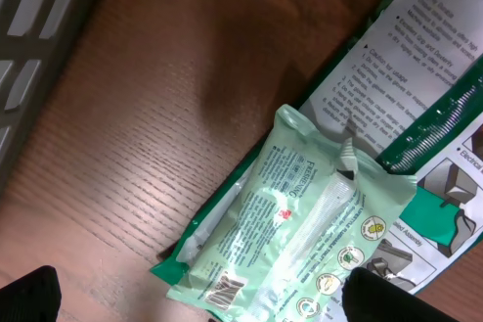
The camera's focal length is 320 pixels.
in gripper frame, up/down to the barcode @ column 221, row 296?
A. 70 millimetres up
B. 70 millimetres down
B.
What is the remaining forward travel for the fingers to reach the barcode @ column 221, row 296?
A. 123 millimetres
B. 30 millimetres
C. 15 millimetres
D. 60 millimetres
D.
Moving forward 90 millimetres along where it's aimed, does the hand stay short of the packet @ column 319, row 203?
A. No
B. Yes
A.
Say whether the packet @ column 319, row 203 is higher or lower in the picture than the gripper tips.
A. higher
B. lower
A.
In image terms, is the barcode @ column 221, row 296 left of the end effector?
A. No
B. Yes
A.
